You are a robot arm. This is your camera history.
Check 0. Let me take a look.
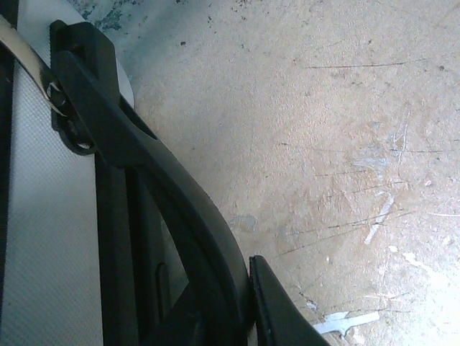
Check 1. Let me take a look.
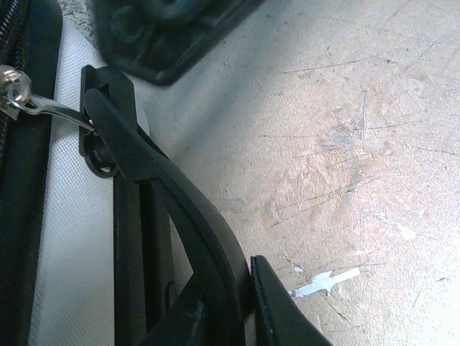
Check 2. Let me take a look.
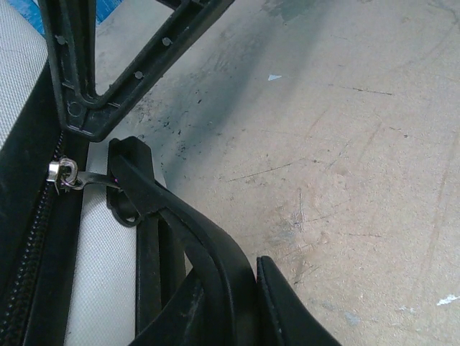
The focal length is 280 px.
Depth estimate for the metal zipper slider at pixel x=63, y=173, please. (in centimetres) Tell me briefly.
10.9 cm, roughly.
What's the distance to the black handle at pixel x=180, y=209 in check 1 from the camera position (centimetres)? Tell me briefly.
About 8.1 cm.
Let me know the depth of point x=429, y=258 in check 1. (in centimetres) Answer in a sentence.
It's roughly 12.5 cm from the lens.
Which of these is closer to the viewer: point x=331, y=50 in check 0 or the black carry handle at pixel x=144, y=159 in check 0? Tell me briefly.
Closer: the black carry handle at pixel x=144, y=159 in check 0
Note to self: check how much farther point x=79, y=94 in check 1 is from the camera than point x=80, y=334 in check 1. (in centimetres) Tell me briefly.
Just about 2.3 cm.
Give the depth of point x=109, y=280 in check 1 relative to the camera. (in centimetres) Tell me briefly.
Roughly 10.0 cm from the viewpoint.
